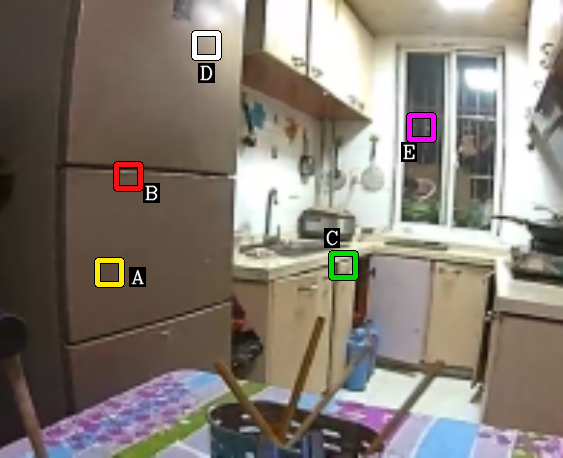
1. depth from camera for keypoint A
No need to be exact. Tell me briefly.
Approximately 1.0 m.
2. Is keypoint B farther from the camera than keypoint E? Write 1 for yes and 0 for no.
0
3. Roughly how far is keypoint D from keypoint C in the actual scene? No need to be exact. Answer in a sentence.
It comes to 1.6 m.
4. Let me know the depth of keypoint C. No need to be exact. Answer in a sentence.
The depth is 2.5 m.
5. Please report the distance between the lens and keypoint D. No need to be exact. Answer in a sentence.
Keypoint D sits about 1.2 m away.
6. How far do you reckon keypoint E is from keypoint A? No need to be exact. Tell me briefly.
approx 3.0 m
